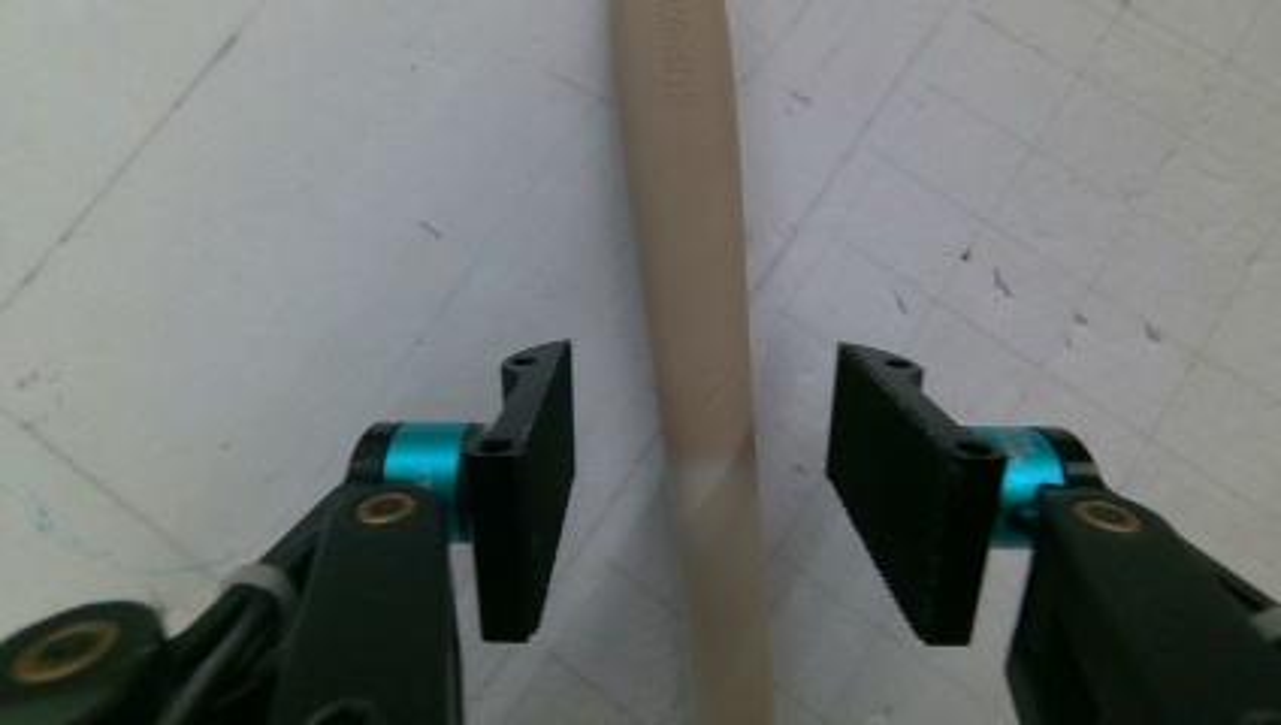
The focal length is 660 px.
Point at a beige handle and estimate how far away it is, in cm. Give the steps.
Pixel: (675, 64)
Edges: (657, 365), (747, 357)
Size in pixels = sqrt((747 - 657)^2 + (365 - 357)^2) = 90 px
True size: about 1.6 cm
Depth = focal length * true size / size in pixels = 660 * 1.6 / 90 = 11.7 cm
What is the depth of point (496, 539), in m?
0.073
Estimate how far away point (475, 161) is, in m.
0.137
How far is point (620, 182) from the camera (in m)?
0.136
